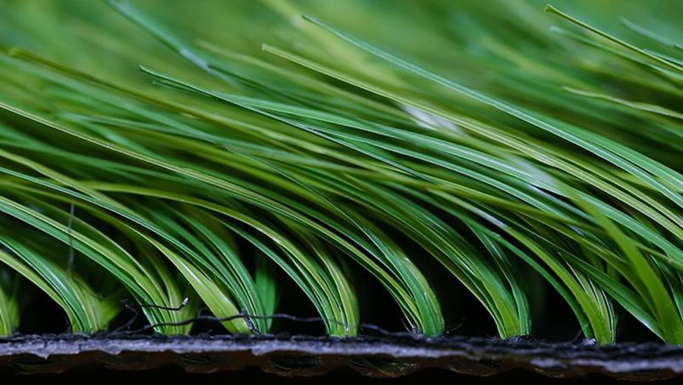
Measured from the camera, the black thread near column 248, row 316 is 12.0 cm away.
